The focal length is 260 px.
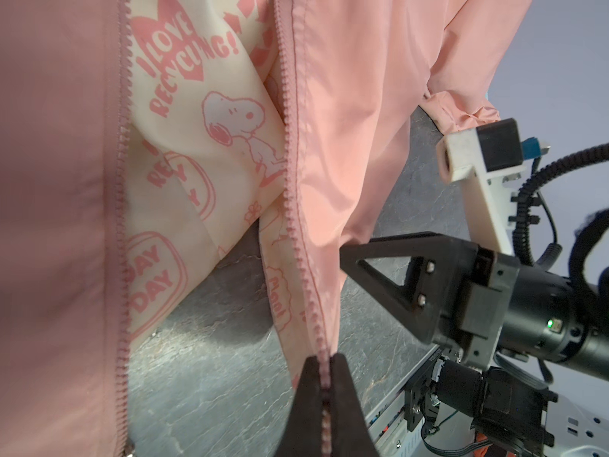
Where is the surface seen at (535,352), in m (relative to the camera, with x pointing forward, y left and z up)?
(0.146, -0.138, -0.069)

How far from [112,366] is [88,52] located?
0.123 m

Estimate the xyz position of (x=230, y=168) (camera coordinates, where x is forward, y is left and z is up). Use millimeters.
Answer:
(151, 42, 33)

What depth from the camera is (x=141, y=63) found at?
11.5 centimetres

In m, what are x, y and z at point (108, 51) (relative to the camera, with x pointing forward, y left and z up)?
(0.107, 0.078, 0.066)

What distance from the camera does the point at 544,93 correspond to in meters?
0.511

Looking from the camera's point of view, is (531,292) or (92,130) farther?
(531,292)

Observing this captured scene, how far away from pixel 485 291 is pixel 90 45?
20.7 cm

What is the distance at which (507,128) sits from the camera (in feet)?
0.514

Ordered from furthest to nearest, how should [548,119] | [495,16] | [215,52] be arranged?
[548,119], [495,16], [215,52]

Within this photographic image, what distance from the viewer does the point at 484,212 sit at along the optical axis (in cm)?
15.9

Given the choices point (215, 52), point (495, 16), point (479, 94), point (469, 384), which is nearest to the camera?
point (215, 52)

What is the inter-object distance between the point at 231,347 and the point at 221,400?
0.032 meters

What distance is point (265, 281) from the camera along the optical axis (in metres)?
0.172

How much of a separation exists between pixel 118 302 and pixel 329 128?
12.5 cm

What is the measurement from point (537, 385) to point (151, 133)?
0.454 m

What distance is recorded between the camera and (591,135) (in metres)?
0.467

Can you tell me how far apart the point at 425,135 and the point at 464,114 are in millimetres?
91

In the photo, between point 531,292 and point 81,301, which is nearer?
point 81,301

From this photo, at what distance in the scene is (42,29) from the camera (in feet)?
0.318

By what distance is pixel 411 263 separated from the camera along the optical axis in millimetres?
173

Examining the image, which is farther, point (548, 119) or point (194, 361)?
point (548, 119)

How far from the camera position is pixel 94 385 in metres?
0.118
